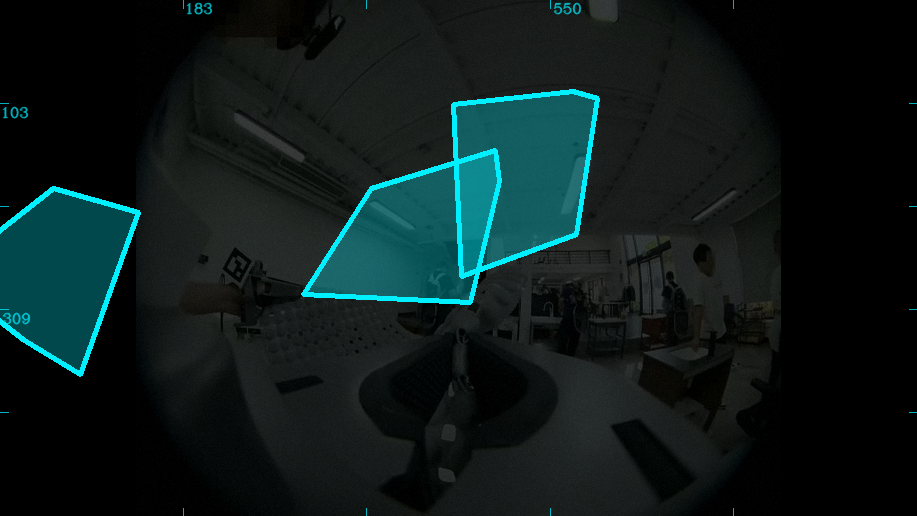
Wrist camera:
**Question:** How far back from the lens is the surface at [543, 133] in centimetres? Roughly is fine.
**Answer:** 124 cm

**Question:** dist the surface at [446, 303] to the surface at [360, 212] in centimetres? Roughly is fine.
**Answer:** 297 cm

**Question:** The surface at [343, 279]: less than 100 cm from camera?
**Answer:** no

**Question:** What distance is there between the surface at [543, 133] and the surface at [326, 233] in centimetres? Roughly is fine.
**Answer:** 398 cm

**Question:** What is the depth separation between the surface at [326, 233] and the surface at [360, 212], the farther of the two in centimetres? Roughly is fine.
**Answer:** 67 cm

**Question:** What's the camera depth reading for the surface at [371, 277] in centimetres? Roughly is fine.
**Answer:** 354 cm

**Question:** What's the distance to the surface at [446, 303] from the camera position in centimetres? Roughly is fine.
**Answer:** 276 cm

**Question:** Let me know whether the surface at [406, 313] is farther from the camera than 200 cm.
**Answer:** yes

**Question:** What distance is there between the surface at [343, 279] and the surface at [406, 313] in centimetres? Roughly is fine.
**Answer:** 239 cm

